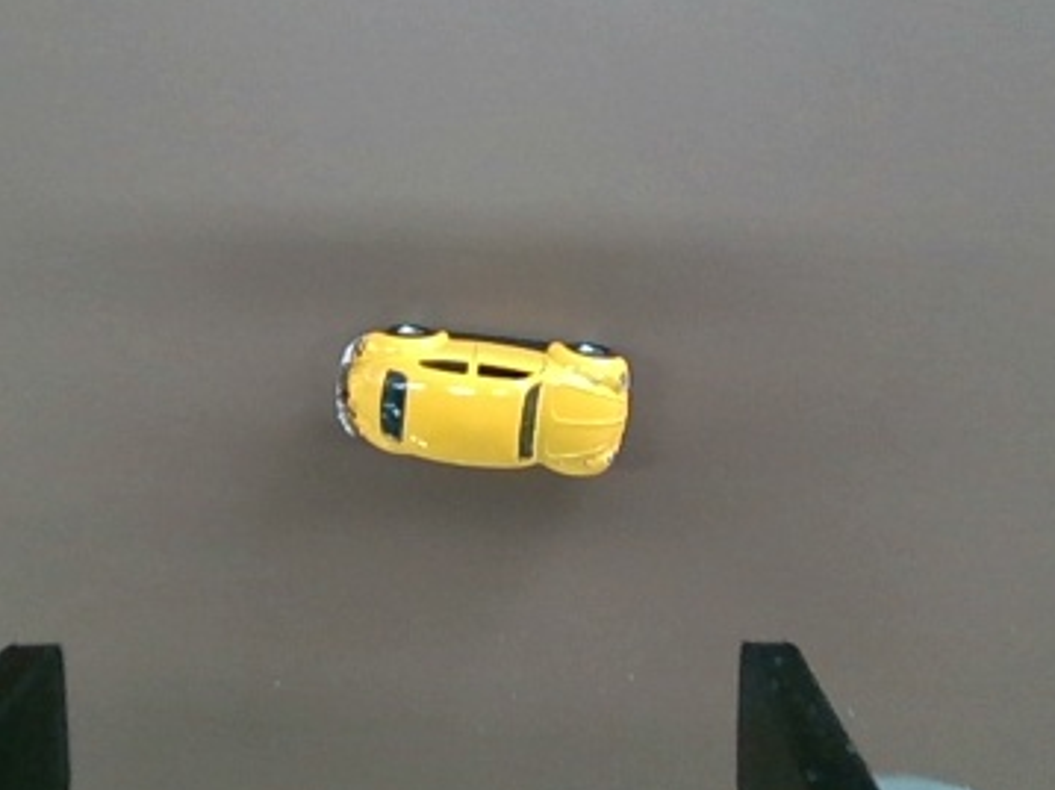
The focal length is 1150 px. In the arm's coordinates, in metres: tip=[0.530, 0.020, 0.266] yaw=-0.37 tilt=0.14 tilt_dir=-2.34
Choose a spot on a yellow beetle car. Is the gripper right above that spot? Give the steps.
Yellow beetle car: pixel (452, 396)
Going straight down, the gripper lands at: (488, 241)
Offset right in the picture ≈ -0.012 m
Offset up in the picture ≈ -0.051 m
Picture right, in the arm's axes = (cos(yaw), sin(yaw)) = (cos(-0.37), sin(-0.37)) = (0.932, -0.362)
Picture up, in the arm's axes = (-sin(yaw), cos(yaw)) = (0.362, 0.932)
Move = offset right × picture right + offset up × picture up = -0.012 × (0.932, -0.362) + (-0.051) × (0.362, 0.932) = (-0.030, -0.043) m
Goal = tip + move = (0.530, 0.020) + (-0.030, -0.043) = (0.500, -0.023) m
Distance to move = √((-0.030)² + (-0.043)²) = 0.052 m
Lined up (within 0.02 m)? 0.052 ≥ 0.02, so no
